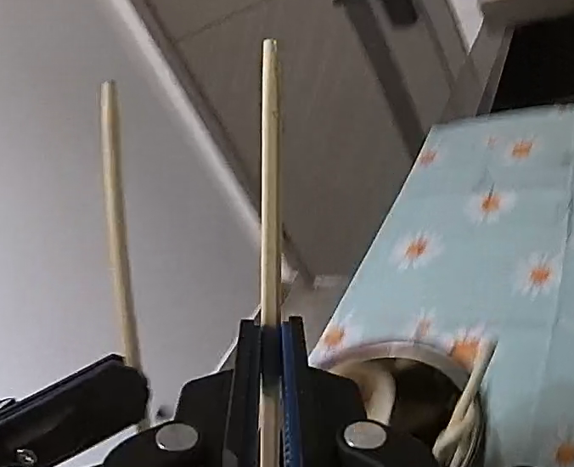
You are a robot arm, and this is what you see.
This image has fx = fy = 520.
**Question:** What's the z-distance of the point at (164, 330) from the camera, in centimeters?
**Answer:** 167

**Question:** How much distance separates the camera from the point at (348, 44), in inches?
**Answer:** 51

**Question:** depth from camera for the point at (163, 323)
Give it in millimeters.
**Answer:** 1667

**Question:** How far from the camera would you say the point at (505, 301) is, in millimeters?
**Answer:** 434

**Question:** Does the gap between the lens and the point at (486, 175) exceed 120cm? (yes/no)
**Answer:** No.

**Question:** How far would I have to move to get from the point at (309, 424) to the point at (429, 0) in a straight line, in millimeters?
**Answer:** 1199

